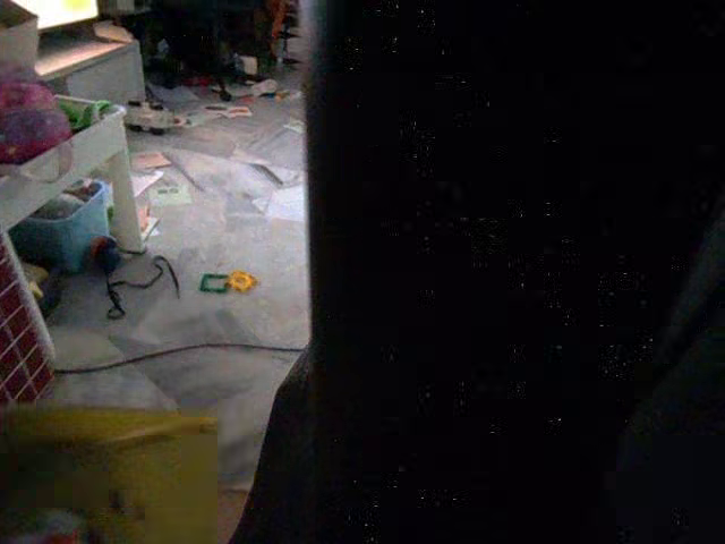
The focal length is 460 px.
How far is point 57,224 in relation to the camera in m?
1.05

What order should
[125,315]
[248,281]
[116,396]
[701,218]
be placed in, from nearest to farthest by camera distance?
[701,218]
[116,396]
[125,315]
[248,281]

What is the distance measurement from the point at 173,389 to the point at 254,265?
1.455 ft

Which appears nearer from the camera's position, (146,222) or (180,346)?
(180,346)

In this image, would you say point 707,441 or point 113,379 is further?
point 113,379

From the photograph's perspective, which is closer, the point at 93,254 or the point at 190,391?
the point at 190,391

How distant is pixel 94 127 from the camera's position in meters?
0.96

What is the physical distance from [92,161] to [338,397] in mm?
1101

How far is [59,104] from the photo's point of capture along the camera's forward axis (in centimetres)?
88.3

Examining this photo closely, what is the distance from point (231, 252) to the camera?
1336 mm

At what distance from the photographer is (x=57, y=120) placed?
853mm

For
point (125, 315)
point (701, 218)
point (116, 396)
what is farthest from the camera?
point (125, 315)

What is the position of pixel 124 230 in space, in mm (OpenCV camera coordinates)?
(-623, -101, 1202)

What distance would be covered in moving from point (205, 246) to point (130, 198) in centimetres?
24.1

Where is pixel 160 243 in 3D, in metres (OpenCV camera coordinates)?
(-0.578, -0.075, 1.317)

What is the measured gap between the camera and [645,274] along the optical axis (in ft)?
0.17

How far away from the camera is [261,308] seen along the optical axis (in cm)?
116.5

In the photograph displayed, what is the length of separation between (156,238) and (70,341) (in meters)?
0.41

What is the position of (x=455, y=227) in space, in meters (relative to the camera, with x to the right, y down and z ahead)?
(0.011, -0.005, 0.053)

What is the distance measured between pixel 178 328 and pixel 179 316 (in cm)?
3.6

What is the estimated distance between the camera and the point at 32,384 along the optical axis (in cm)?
84.6

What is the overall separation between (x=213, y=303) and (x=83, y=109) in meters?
0.51

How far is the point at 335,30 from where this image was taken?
0.05 metres
